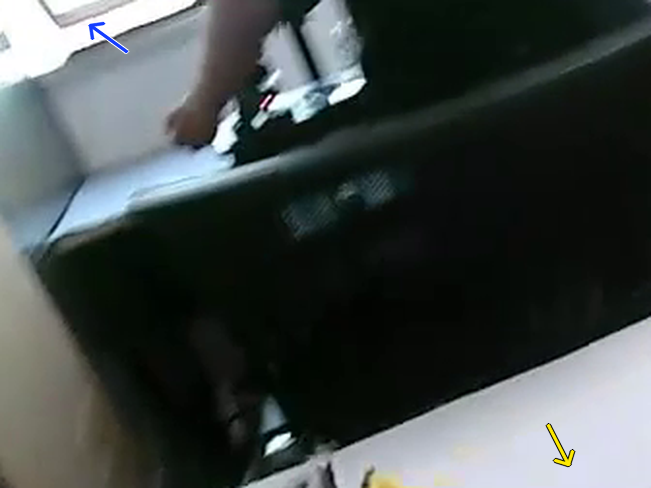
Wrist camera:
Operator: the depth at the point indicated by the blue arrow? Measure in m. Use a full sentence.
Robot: The camera depth at the point indicated by the blue arrow is 2.309 meters.
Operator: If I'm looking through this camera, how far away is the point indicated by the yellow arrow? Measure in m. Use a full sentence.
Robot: By my estimate, the point indicated by the yellow arrow is 0.439 meters from the camera.
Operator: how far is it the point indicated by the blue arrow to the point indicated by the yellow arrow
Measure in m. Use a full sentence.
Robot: The straight-line distance between the point indicated by the blue arrow and the point indicated by the yellow arrow is 2.109 meters.
